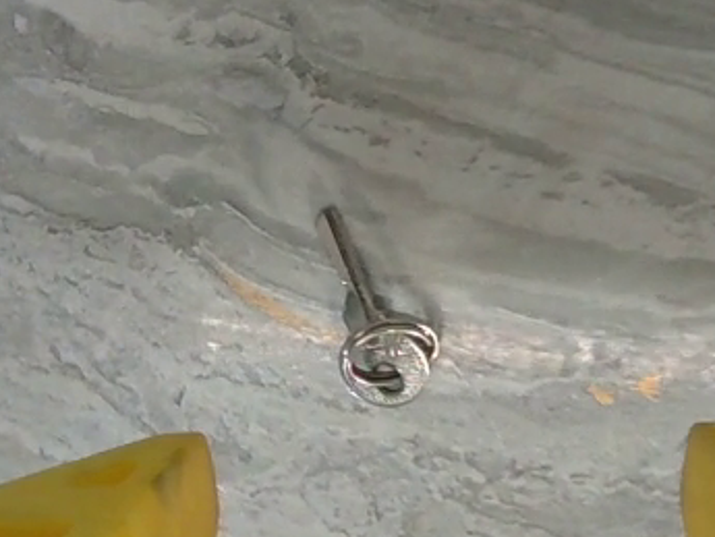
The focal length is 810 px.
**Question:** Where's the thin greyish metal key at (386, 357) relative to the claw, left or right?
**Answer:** left

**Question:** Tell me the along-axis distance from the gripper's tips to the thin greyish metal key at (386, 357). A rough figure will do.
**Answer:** 0.04 metres

